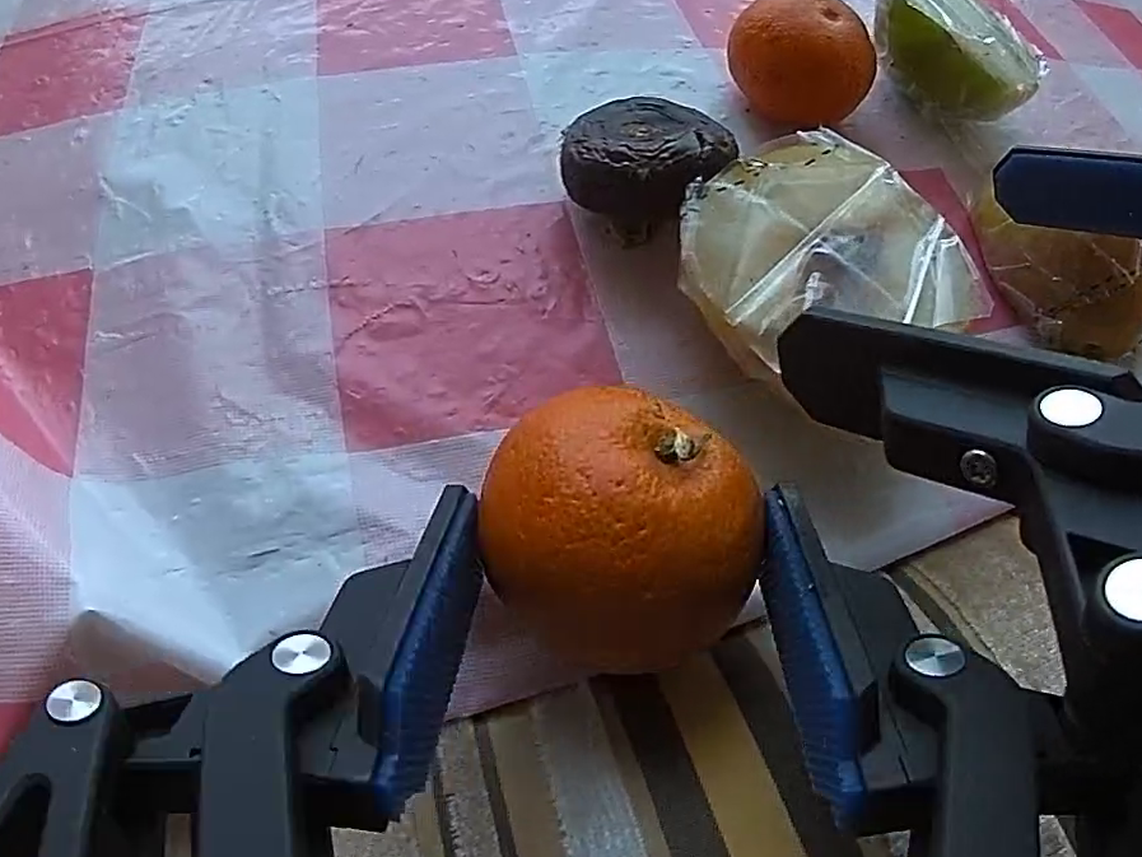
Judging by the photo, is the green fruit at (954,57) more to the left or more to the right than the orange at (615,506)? Right.
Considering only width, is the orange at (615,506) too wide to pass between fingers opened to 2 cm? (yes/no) Yes.
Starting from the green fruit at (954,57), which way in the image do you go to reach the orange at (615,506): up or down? Down.
